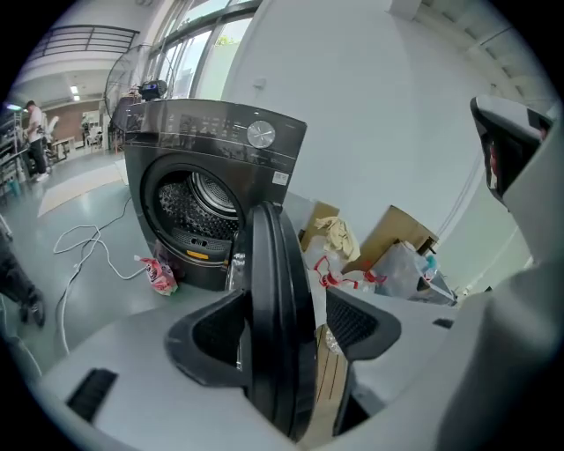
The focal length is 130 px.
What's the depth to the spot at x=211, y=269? 55.4 cm
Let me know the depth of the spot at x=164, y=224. 46.5 cm
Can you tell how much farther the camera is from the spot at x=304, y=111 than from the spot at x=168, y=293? 26.8 cm
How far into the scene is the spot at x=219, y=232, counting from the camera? 56.4 cm
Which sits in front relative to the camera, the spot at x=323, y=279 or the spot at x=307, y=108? the spot at x=323, y=279
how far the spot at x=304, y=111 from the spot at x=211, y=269 117.1 cm
